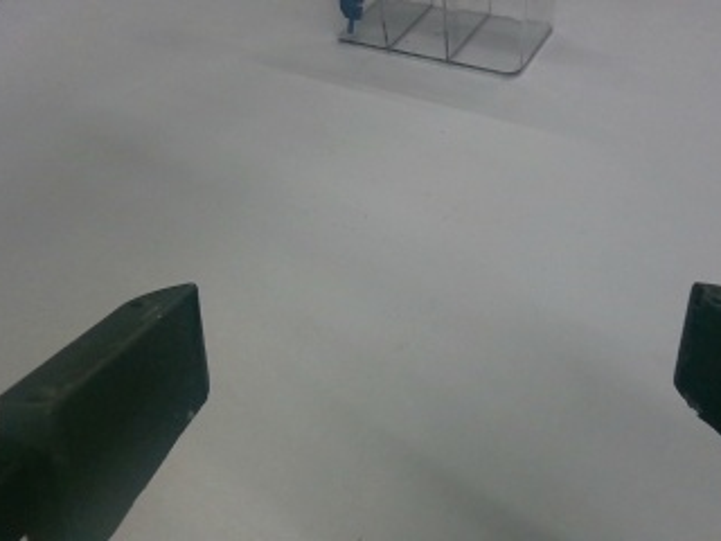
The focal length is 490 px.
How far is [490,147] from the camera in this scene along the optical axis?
9.40 inches

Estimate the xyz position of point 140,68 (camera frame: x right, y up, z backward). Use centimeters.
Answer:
(-15.1, 13.9, -34.7)

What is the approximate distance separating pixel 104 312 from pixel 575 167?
222 mm

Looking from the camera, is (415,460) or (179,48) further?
(179,48)

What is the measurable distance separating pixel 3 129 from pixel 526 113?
1.075ft

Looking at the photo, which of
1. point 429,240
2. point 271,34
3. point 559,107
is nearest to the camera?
point 429,240

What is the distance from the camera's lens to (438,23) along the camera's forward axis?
0.898 ft

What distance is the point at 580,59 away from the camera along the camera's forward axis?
265 millimetres

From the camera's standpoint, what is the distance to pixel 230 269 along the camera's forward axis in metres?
0.22

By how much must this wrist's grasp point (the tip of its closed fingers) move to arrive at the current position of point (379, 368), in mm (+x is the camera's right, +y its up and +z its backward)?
(-9, -30, -70)

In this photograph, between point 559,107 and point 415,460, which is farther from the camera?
point 559,107

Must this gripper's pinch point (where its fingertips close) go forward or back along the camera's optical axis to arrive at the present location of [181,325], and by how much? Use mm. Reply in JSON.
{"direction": "back", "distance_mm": 28}

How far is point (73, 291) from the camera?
23.4 cm

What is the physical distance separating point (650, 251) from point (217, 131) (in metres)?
0.23

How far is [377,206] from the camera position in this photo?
230 mm

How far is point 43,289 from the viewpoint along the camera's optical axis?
0.784 ft

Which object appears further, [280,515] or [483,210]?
[483,210]

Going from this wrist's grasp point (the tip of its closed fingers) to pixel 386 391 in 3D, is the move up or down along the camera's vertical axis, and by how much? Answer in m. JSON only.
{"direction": "down", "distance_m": 0.037}

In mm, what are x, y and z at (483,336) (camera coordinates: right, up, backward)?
(46, -25, -181)

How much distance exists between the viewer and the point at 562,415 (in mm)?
159

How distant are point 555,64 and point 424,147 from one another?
9.6 cm

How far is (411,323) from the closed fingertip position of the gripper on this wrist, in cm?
8.0

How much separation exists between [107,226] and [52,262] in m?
0.03

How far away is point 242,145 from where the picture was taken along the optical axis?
0.905 ft

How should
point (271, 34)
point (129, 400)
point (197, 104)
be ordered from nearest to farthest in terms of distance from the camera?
point (129, 400), point (197, 104), point (271, 34)

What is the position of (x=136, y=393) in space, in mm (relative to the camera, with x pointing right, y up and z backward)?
(-32, -18, -72)

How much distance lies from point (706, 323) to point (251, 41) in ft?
1.12
